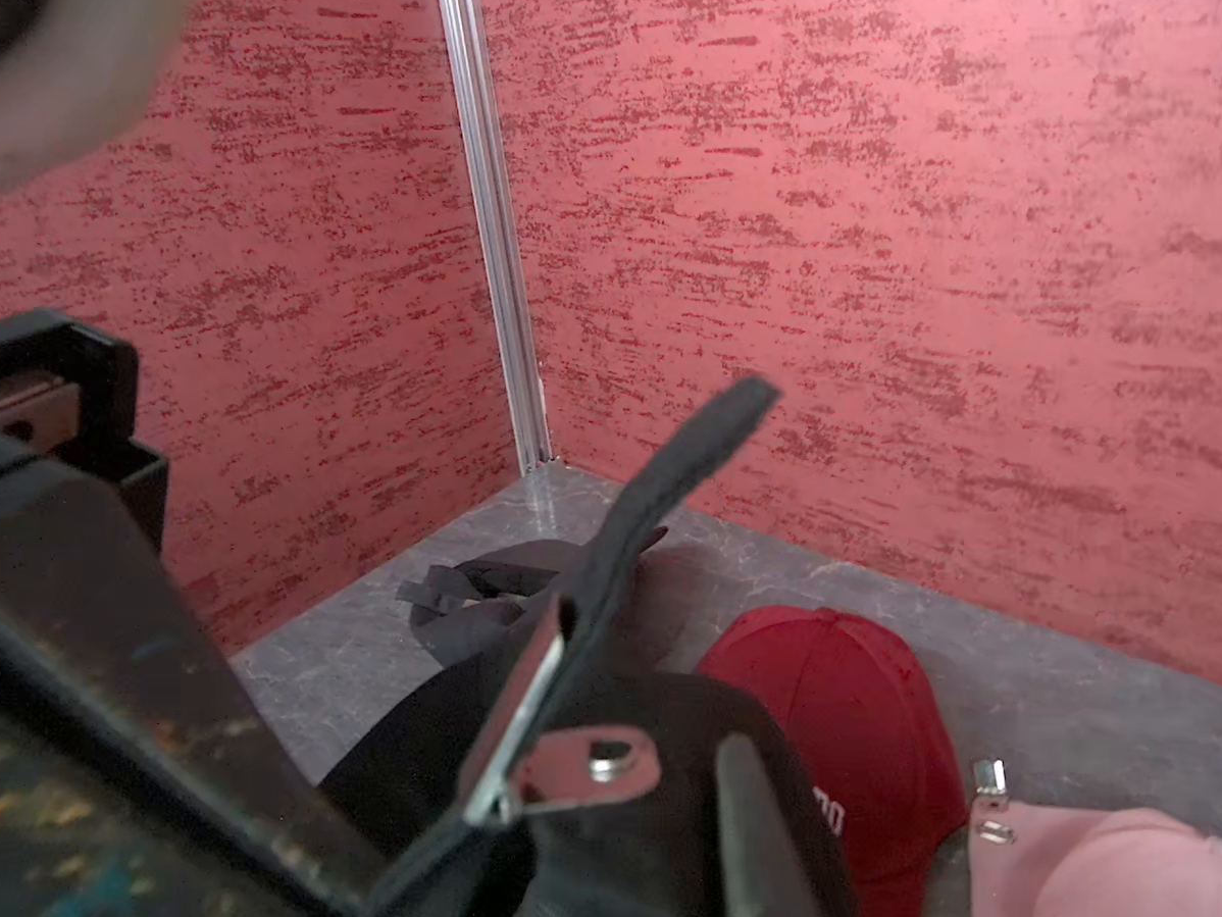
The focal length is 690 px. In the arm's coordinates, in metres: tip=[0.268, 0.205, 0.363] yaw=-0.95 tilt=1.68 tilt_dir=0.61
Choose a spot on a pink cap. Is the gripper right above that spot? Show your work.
Pink cap: pixel (1185, 915)
Spot straight below the gripper: (695, 784)
Offset right in the picture ≈ 0.213 m
Offset up in the picture ≈ 0.162 m, after correcting for the viewing angle (in raw pixels, the point is below the landing spot)
Picture right, in the arm's axes = (cos(yaw), sin(yaw)) = (cos(-0.95), sin(-0.95)) = (0.582, -0.813)
Picture up, in the arm's axes = (-sin(yaw), cos(yaw)) = (0.813, 0.582)
Move = offset right × picture right + offset up × picture up = 0.213 × (0.582, -0.813) + 0.162 × (0.813, 0.582) = (0.256, -0.079) m
Target = tip + move = (0.268, 0.205) + (0.256, -0.079) = (0.524, 0.126) m
Length of the move = √(0.256² + (-0.079)²) = 0.268 m
Lined up (within 0.02 m)? 0.268 ≥ 0.02, so no
